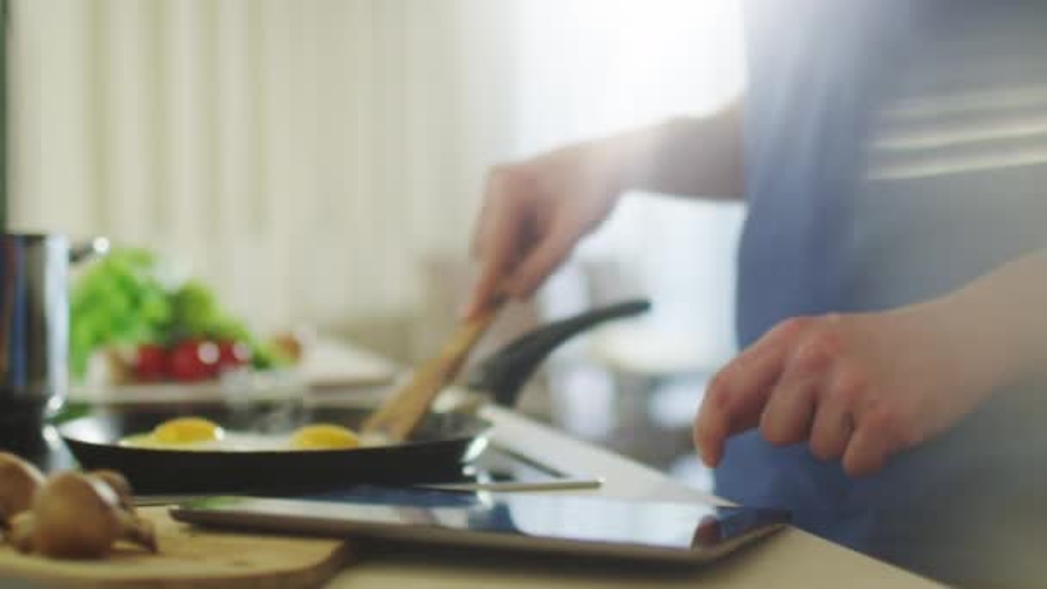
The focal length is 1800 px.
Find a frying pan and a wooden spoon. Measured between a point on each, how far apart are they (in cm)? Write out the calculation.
Frying pan: pixel (322, 465), depth ≈ 89.1 cm
Wooden spoon: pixel (427, 383), depth ≈ 109.0 cm
Gap in the image plane ≈ 5.2 cm
Depth gap = 109.0 - 89.1 = 19.9 cm
Distance = sqrt(gap in the image plane^2 + depth gap^2) = sqrt(5.2^2 + 19.9^2) = 20.6 cm
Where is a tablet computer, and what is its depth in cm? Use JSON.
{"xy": [501, 519], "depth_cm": 79.3}
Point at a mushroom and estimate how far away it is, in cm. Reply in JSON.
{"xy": [81, 519], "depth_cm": 73.8}
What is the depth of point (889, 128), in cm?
111.1
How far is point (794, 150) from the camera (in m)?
1.188
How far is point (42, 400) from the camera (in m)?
1.149
